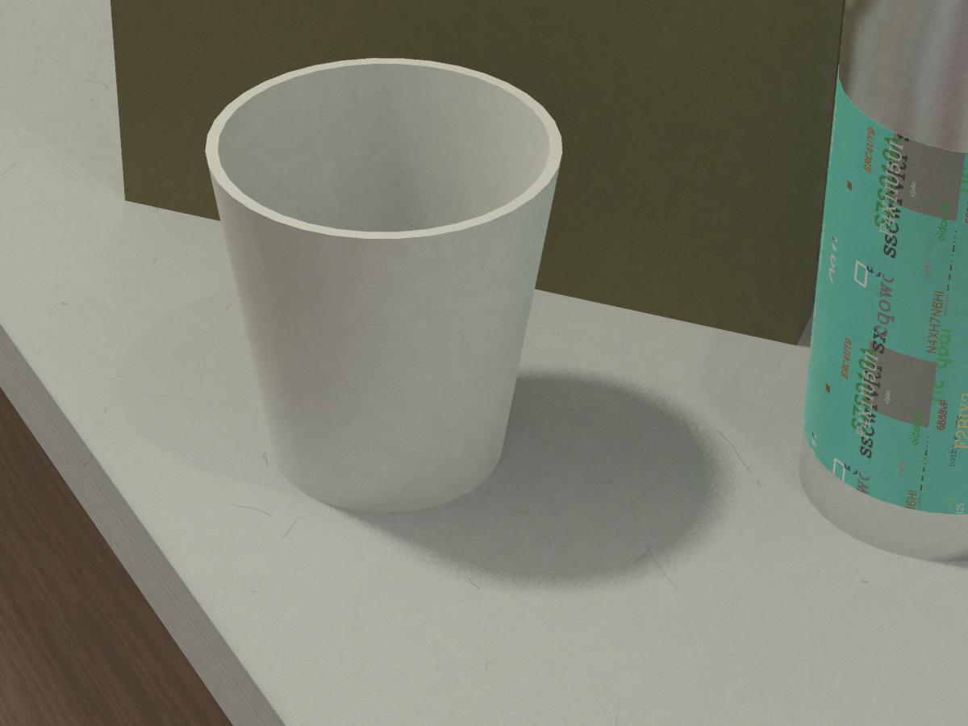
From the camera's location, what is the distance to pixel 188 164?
2.601 feet

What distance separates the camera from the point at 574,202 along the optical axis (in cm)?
75.1

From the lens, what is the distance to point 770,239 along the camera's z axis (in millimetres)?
735

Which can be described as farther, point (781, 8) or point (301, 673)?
point (781, 8)

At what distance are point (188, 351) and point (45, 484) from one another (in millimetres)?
1217

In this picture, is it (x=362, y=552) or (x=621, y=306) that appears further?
(x=621, y=306)

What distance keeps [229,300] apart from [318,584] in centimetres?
13.0

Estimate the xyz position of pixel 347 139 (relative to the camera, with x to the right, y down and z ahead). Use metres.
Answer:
(-0.036, -0.058, 0.700)

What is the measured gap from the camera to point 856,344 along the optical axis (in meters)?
0.652

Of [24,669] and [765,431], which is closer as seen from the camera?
[765,431]

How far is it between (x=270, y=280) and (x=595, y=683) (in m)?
0.123

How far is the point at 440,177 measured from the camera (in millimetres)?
704

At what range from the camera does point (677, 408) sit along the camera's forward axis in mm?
725

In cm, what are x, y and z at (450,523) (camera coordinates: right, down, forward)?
(-0.9, 4.1, 68.3)

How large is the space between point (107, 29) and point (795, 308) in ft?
0.916

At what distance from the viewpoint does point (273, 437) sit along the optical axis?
2.272 feet

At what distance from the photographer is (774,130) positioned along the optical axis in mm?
716
